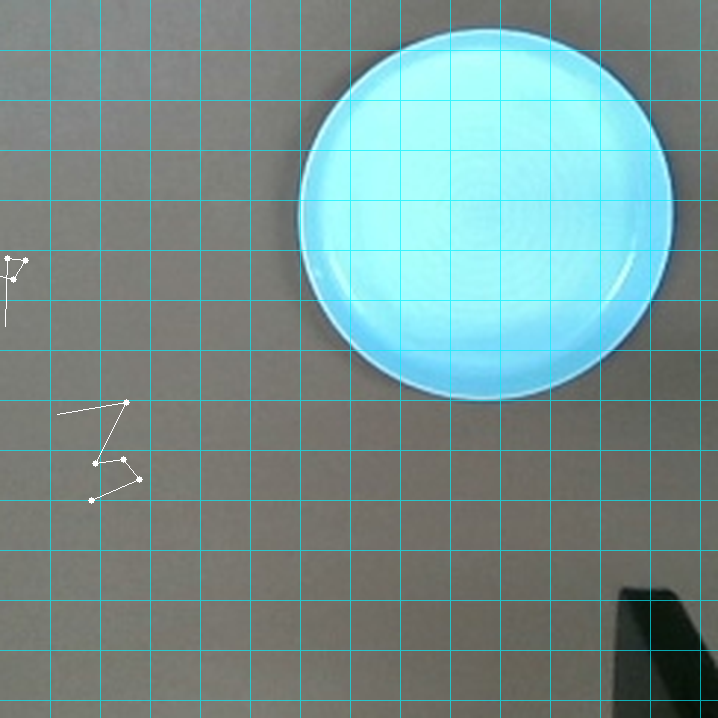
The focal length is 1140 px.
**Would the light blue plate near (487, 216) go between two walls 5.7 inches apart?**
No

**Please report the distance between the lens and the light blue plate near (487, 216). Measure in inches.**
22.9

